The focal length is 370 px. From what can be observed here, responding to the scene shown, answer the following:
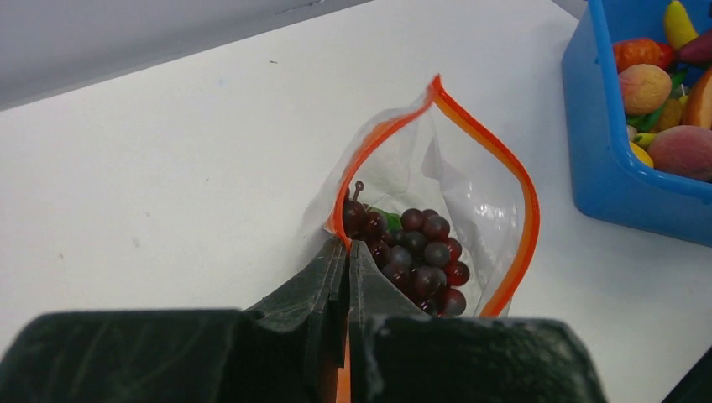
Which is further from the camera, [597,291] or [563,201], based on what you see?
[563,201]

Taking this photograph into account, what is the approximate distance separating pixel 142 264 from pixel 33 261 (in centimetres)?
10.9

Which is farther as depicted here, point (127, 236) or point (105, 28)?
point (105, 28)

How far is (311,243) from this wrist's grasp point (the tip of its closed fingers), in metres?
0.27

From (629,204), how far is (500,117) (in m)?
0.21

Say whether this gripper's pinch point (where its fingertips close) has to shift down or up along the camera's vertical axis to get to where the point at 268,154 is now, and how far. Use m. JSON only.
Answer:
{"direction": "up", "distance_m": 0.084}

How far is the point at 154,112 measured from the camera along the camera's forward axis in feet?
1.60

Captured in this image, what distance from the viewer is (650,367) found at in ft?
1.26

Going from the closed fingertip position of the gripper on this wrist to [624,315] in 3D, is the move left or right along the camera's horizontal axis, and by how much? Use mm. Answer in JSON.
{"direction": "right", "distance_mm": 304}

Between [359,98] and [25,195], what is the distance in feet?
1.40

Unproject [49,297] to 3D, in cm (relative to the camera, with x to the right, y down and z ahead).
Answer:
(-31.1, 9.2, 36.0)

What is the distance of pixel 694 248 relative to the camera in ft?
1.52

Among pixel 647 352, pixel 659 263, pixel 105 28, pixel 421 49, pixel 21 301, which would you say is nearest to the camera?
pixel 21 301

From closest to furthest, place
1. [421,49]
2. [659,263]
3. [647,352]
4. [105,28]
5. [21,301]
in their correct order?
[21,301] < [647,352] < [659,263] < [105,28] < [421,49]

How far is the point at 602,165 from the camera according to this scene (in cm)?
40.7

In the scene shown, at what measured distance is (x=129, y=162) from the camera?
1.462 ft

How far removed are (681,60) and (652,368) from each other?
0.46 metres

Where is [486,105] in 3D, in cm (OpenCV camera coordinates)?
(19.2, -15.4, 55.5)

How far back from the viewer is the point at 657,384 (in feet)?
1.24

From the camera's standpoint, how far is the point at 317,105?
0.52 m

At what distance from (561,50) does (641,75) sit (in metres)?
0.21

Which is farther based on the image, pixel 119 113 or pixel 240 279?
pixel 119 113

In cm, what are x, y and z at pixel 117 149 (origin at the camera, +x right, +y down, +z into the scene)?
(-30.5, -7.0, 45.3)

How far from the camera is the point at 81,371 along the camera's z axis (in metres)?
0.03

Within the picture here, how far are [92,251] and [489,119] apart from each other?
53.4 cm

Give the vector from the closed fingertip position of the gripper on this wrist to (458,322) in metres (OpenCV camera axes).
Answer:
(0.014, -0.006, -0.116)

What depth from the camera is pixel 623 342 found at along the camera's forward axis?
395mm
